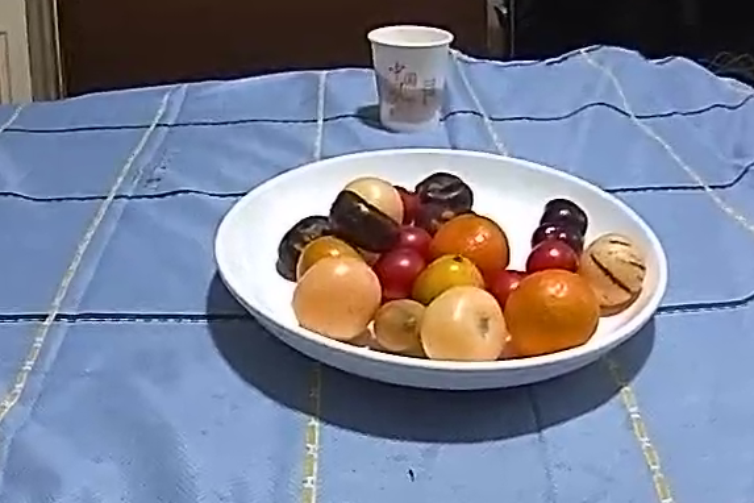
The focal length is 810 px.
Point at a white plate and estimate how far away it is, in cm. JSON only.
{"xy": [511, 187], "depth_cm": 53.2}
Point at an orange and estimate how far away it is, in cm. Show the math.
Pixel: (554, 312)
Edges: (544, 272), (561, 350)
Apparent size = √((561 − 544)² + (350 − 272)²) = 80 px
Physical size ≈ 3.8 cm
Depth = focal length × physical size / apparent size = 810 × 3.8 / 80 = 38.5 cm
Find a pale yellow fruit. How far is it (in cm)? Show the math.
Pixel: (342, 294)
Edges: (296, 281), (376, 308)
Apparent size = √((376 − 296)² + (308 − 281)²) = 84 px
Physical size ≈ 4.1 cm
Depth = focal length × physical size / apparent size = 810 × 4.1 / 84 = 39.5 cm
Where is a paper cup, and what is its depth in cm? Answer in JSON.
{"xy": [408, 50], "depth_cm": 64.7}
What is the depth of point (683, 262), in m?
0.486
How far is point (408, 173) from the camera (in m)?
0.550
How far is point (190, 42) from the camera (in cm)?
146.2
